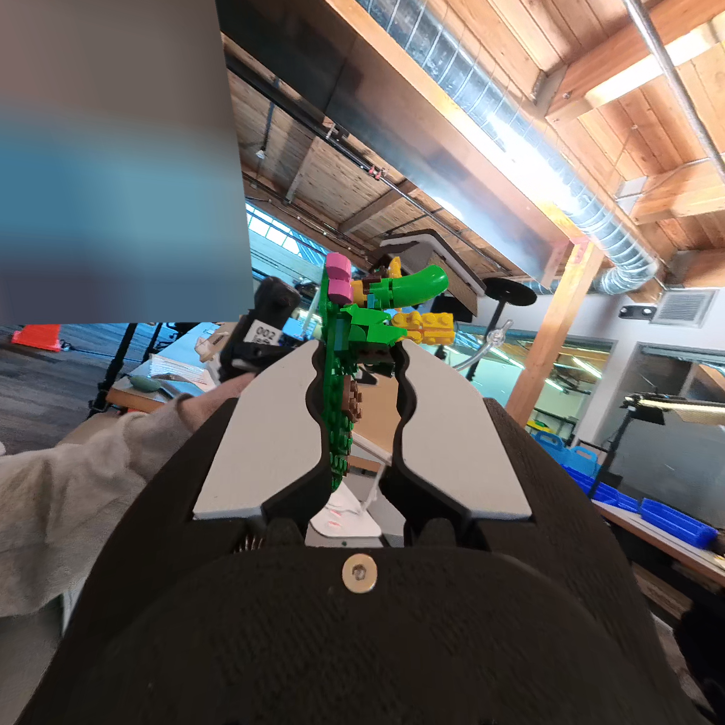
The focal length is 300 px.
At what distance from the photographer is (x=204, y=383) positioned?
3.073 ft

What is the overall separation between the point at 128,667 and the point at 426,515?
0.055 meters

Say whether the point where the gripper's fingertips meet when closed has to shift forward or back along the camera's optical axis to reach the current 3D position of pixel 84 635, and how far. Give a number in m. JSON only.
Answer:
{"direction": "back", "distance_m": 0.098}

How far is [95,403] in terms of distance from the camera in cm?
121.8

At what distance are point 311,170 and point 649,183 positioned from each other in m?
4.215

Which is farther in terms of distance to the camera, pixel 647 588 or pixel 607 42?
pixel 647 588

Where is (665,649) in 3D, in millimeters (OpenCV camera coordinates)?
(2180, 2063, 2186)

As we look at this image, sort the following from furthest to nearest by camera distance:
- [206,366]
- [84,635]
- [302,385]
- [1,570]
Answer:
[206,366]
[1,570]
[302,385]
[84,635]

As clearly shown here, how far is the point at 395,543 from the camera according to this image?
63.4 cm

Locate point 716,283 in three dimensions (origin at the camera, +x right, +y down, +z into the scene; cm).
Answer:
(342.2, -76.1, 294.1)

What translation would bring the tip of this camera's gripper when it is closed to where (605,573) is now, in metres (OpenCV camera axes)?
(0.043, 0.045, -0.091)

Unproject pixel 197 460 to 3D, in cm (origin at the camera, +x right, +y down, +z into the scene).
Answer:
(-4.0, 2.4, 7.4)

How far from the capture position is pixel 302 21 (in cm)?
178.2

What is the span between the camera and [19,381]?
6.478 ft

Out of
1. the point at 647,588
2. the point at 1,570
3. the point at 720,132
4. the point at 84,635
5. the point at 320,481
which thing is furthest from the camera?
the point at 647,588

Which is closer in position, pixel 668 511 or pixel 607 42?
pixel 668 511

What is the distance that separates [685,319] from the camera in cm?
306.9

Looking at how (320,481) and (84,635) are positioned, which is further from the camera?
(320,481)

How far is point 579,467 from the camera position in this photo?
1.863m

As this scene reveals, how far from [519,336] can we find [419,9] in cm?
427.1

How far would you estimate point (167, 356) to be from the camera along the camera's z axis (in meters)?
1.082

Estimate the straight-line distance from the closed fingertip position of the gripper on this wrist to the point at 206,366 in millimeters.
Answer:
1189

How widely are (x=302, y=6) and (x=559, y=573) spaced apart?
2744 millimetres

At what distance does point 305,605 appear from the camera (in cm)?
4.6

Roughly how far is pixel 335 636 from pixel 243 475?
3.8 cm

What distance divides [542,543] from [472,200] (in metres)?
2.892

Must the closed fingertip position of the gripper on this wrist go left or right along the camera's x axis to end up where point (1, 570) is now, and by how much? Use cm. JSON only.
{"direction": "left", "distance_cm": 24.5}
